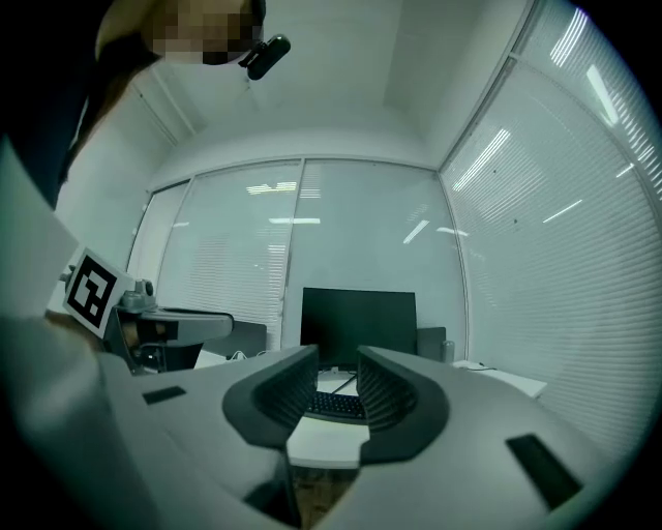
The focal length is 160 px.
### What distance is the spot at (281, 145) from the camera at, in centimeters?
133.2cm, roughly.

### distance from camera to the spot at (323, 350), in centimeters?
66.9cm from the camera.

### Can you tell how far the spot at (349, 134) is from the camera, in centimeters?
137.4cm.

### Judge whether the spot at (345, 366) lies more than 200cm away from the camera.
no

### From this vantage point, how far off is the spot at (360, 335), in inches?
I'd estimate 28.3in.

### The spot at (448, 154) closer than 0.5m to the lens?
no

